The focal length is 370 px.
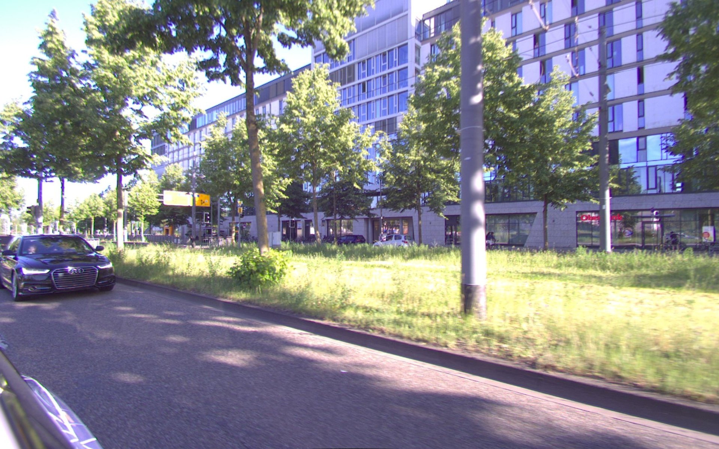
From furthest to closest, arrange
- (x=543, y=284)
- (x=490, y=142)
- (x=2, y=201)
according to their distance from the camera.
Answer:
(x=2, y=201), (x=490, y=142), (x=543, y=284)

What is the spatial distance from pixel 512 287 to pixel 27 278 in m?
11.1

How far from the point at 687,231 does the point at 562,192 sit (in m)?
16.3

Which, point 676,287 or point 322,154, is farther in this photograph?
point 322,154

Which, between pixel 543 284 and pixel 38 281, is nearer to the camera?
pixel 543 284

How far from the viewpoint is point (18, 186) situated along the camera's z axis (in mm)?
35345

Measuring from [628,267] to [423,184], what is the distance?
21.4 m

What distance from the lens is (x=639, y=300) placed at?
7.04 meters

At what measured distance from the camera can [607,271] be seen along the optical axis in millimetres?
11814

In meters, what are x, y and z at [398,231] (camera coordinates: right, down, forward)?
(6.23, 1.19, 52.39)

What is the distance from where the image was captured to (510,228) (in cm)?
4065

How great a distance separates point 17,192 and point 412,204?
36.2 m

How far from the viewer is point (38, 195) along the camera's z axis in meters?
26.2

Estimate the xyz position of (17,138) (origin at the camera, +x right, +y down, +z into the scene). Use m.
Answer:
(-18.33, -4.50, 20.38)

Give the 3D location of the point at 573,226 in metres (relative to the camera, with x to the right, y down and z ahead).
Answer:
(21.18, 0.30, 36.06)

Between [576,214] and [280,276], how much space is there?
3671 cm

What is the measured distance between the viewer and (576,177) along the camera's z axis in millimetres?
24379

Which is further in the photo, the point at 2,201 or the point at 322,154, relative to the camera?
the point at 2,201

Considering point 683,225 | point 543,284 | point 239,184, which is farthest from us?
point 683,225

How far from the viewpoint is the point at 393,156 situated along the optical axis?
32582 millimetres

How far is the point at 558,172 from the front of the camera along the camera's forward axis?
2572 centimetres

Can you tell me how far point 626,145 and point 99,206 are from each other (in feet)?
219

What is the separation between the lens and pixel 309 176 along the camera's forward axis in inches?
982
